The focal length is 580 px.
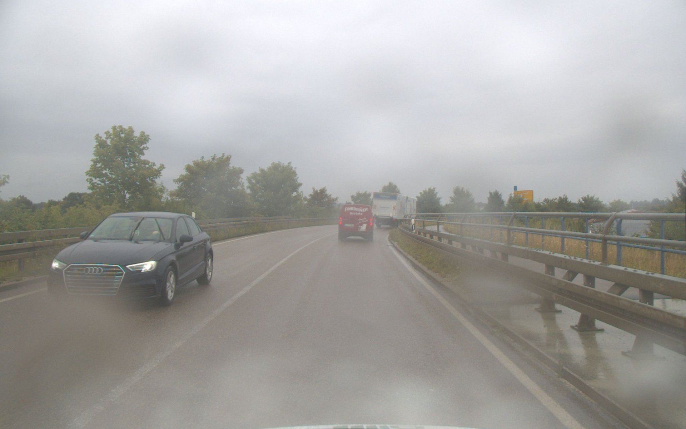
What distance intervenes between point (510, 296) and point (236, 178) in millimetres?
34620

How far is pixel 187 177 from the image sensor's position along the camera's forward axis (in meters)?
43.3

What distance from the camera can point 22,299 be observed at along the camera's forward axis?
31.8ft

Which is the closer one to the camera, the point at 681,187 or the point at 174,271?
the point at 174,271

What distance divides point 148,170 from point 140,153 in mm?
880

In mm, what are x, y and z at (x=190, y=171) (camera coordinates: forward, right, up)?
(40637, -11111, 2660)

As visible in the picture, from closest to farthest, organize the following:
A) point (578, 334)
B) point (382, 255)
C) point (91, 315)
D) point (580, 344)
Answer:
point (580, 344)
point (578, 334)
point (91, 315)
point (382, 255)

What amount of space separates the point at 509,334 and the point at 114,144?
986 inches

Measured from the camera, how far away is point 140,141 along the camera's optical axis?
28928 mm

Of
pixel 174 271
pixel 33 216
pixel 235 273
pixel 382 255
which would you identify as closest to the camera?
pixel 174 271

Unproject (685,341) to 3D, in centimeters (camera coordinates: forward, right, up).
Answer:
(475, 277, -102)

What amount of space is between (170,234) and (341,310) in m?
3.64

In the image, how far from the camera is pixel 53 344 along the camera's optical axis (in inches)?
258

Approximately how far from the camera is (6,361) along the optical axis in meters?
5.89

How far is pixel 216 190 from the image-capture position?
41351mm

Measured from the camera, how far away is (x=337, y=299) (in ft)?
34.0

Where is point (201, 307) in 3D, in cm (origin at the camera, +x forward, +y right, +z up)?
(938, -239, -149)

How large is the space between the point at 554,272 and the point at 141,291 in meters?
6.33

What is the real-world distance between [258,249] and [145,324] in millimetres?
15412

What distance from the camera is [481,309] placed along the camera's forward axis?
8.91 meters

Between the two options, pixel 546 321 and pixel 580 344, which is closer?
pixel 580 344

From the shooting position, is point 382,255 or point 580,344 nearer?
point 580,344

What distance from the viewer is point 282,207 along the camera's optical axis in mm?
56216
